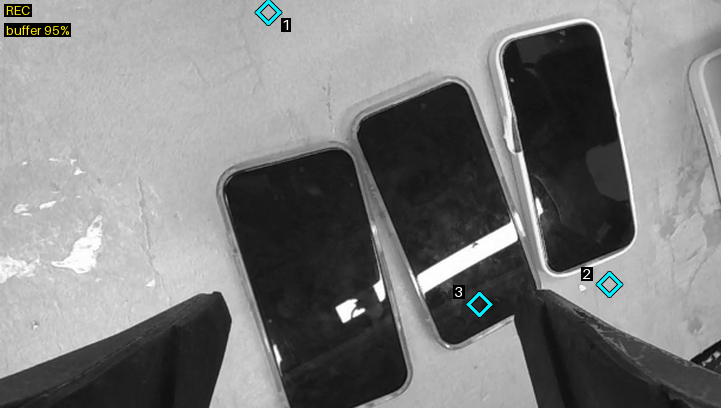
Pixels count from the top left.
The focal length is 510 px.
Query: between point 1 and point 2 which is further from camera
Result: point 2
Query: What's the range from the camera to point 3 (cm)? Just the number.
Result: 29.9
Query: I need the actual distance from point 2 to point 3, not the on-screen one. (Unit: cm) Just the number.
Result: 10.4
